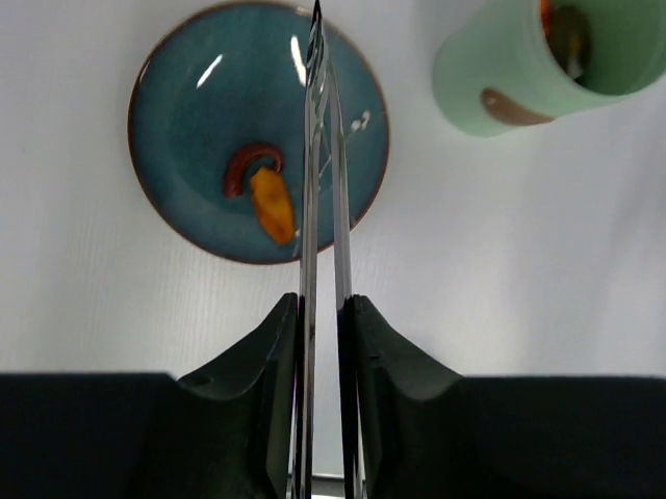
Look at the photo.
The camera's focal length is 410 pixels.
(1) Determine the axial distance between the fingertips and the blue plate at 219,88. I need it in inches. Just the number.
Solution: 9.6
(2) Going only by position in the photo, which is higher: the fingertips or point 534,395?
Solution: the fingertips
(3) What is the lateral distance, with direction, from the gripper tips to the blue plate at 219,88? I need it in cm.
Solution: 9.8 left
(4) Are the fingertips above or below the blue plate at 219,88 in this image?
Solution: below
